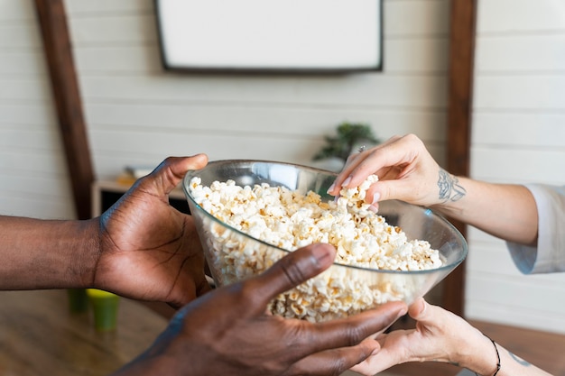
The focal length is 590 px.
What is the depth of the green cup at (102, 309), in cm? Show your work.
Edge pixels: (101, 290), (101, 330)
Actual size ≈ 14.0 cm
Size in the image = 330 - 290 = 40 px
Distance from the camera = focal length * actual size / size in the image = 590 * 14.0 / 40 = 206.5 cm
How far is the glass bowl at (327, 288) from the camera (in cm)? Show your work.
Edge pixels: (183, 179), (442, 279)
Actual size ≈ 35.1 cm
Size in the image = sqrt((442 - 183)^2 + (279 - 179)^2) = 278 px
Distance from the camera = focal length * actual size / size in the image = 590 * 35.1 / 278 = 74.5 cm
